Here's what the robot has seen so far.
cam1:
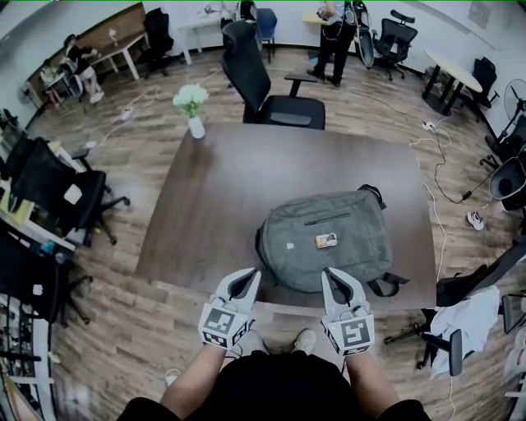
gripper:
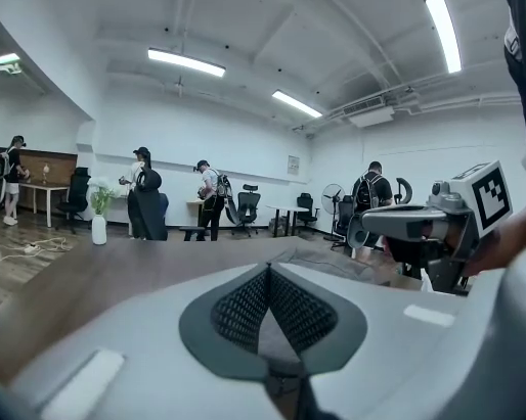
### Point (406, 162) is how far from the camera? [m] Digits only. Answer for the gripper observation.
2.26

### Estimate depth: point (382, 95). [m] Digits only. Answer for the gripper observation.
1.91

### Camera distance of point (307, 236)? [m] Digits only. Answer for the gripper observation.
3.91

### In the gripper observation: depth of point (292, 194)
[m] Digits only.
4.54

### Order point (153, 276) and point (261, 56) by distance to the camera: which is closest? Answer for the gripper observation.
point (153, 276)

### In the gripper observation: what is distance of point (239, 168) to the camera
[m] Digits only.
3.69

